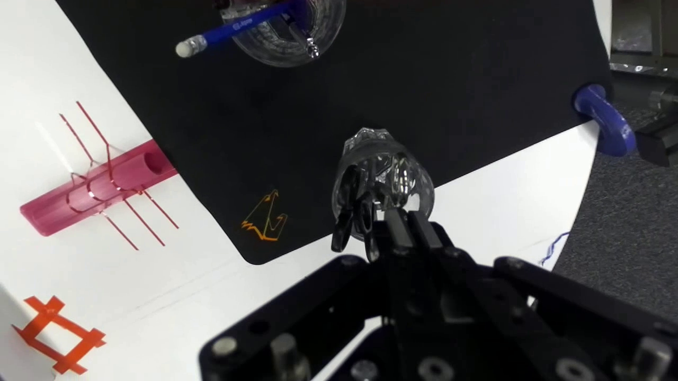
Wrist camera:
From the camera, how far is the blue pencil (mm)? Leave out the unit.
220

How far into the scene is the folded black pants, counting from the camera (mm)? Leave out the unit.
Not in frame.

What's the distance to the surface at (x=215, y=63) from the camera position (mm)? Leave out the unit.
350

